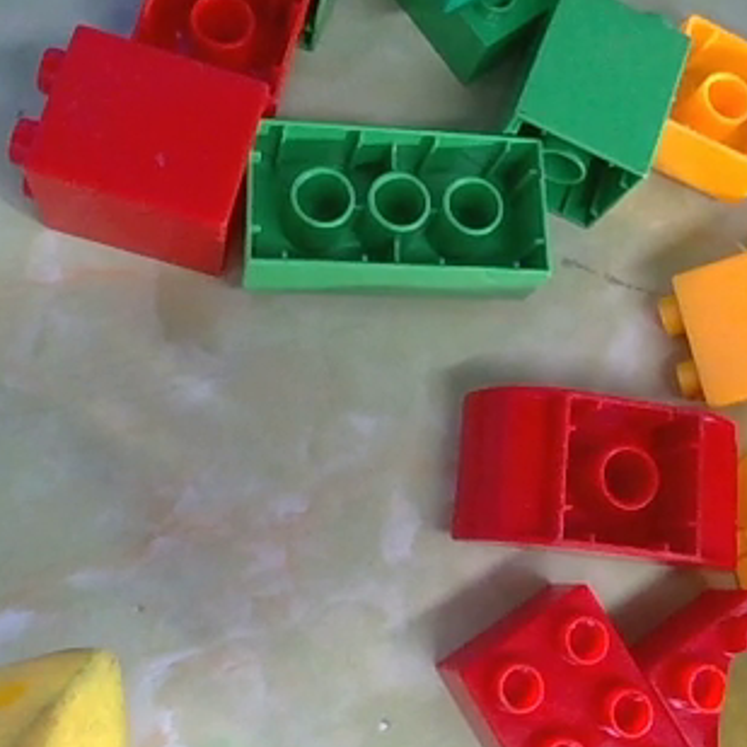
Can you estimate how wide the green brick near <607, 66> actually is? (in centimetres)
3.1 cm
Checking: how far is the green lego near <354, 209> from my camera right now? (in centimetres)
20.2 cm
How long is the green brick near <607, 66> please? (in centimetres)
4.8 cm
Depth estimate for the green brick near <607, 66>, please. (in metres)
0.205 m
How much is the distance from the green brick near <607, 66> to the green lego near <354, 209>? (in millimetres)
63 mm
